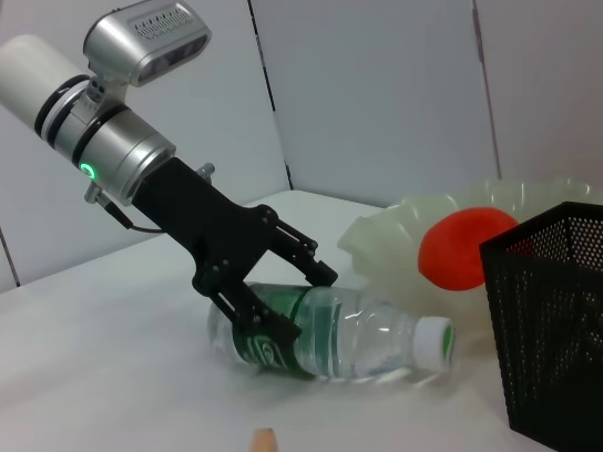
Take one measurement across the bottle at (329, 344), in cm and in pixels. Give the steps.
Actual span ≈ 6.1 cm
Endpoints: (326, 378), (336, 288)
Span in the image = √((336 − 326)² + (378 − 288)²) = 91 px
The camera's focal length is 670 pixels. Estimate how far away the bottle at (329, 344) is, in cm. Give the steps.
Depth = focal length × actual span ÷ span in the image = 670 × 6.1 ÷ 91 = 44.9 cm
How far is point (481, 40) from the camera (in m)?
0.604
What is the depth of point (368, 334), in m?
0.439
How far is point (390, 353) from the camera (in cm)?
43.4
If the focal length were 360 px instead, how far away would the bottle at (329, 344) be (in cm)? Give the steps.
Depth = focal length × actual span ÷ span in the image = 360 × 6.1 ÷ 91 = 24.1 cm
